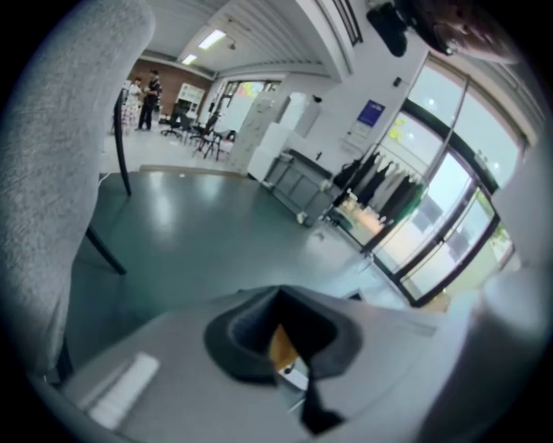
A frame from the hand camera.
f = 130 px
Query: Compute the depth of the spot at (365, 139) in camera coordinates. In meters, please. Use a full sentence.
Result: Relative to the camera, the spot at (365, 139) sits at a depth of 1.51 metres.
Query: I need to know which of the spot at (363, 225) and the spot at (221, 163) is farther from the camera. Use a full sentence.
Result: From the camera's viewpoint, the farther of the spot at (363, 225) and the spot at (221, 163) is the spot at (221, 163).
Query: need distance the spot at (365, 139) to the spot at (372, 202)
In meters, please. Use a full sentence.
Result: distance from the spot at (365, 139) to the spot at (372, 202) is roughly 0.99 metres
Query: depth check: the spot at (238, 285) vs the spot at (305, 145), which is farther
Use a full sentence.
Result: Of the spot at (238, 285) and the spot at (305, 145), the more remote from the camera is the spot at (305, 145).
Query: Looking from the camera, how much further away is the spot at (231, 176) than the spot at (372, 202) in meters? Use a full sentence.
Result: In this image, the spot at (231, 176) is behind the spot at (372, 202) by roughly 0.85 metres.
